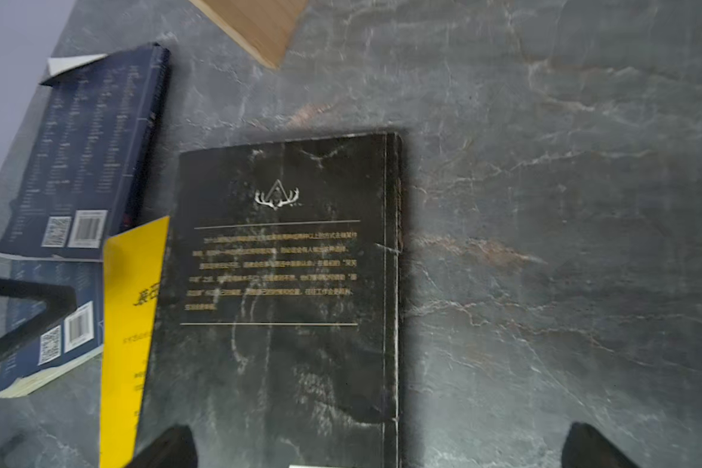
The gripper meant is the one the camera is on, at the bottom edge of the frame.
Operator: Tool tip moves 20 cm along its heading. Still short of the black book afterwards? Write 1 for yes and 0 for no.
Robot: 0
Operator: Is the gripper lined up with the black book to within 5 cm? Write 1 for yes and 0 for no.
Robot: 0
